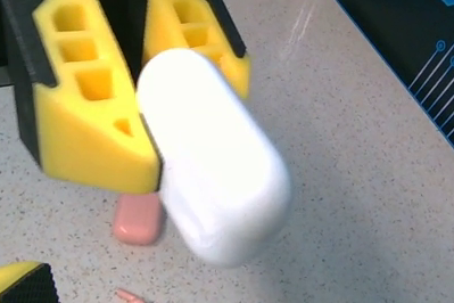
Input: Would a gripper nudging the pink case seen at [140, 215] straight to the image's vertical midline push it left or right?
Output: right
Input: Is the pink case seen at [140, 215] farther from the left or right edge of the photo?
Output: right
